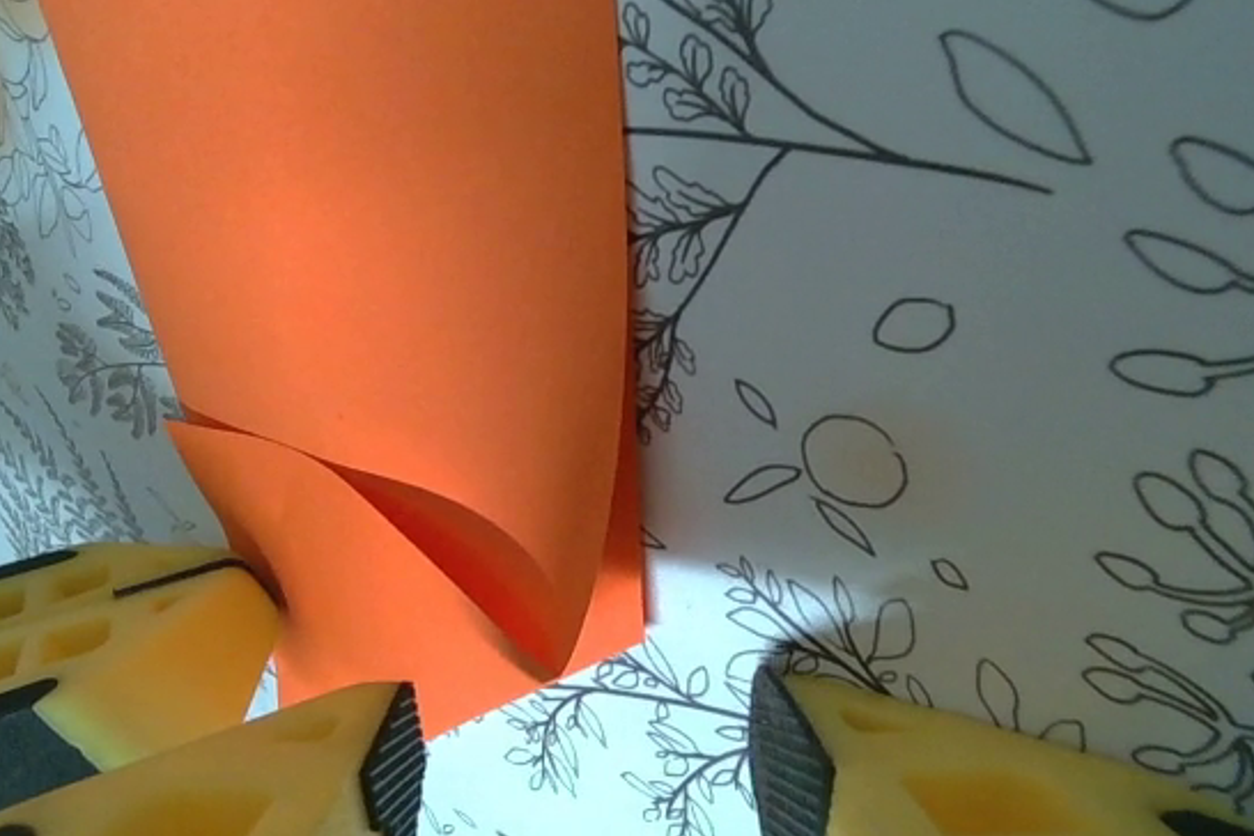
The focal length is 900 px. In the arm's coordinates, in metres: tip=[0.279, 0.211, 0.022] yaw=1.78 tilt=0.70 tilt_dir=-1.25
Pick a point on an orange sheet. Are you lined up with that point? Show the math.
Orange sheet: at (334, 33)
Going straight down, the gripper lands at: (657, 650)
Gap right in the picture ≈ -0.036 m
Gap up in the picture ≈ 0.064 m
Picture right, in the arm's axes = (cos(yaw), sin(yaw)) = (cos(1.78), sin(1.78)) = (-0.208, 0.978)
Picture up, in the arm's axes = (-sin(yaw), cos(yaw)) = (-0.978, -0.208)
Move = gap right · picture right + gap up · picture up = -0.036 · (-0.208, 0.978) + 0.064 · (-0.978, -0.208) = (-0.055, -0.049) m
Goal = tip + move = (0.279, 0.211) + (-0.055, -0.049) = (0.224, 0.162) m
Distance to move = √((-0.055)² + (-0.049)²) = 0.074 m
Lined up (within 0.02 m)? 0.074 ≥ 0.02, so no
